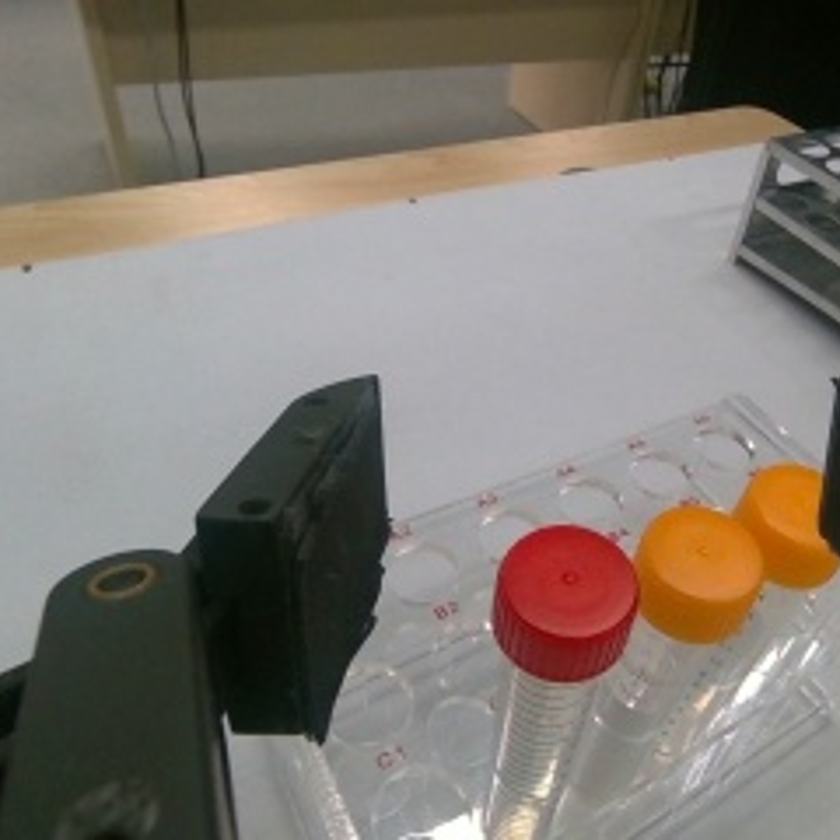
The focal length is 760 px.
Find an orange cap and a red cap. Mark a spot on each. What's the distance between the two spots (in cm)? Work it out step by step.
Orange cap: at (701, 579), depth ≈ 11.9 cm
Red cap: at (568, 579), depth ≈ 10.8 cm
Offset in the image plane ≈ 2.2 cm
Depth offset = 11.9 - 10.8 = 1.1 cm
Straight-line distance = √(offset in the image plane² + depth offset²) = √(2.2² + 1.1²) = 2.5 cm
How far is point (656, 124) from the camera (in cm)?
63.2
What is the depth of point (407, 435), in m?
0.305
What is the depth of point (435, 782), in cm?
14.3
